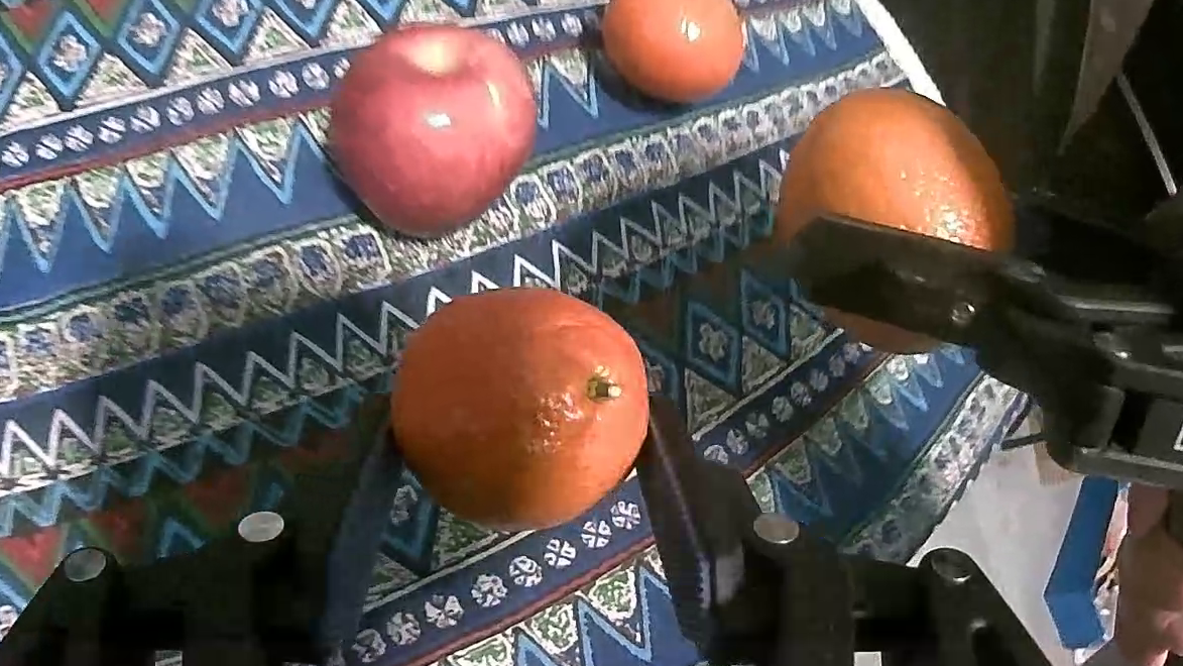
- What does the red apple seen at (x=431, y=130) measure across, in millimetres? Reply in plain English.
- The red apple seen at (x=431, y=130) is approximately 70 millimetres in width.
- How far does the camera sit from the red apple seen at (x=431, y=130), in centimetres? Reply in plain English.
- Looking through the camera, the red apple seen at (x=431, y=130) is about 18.1 centimetres away.
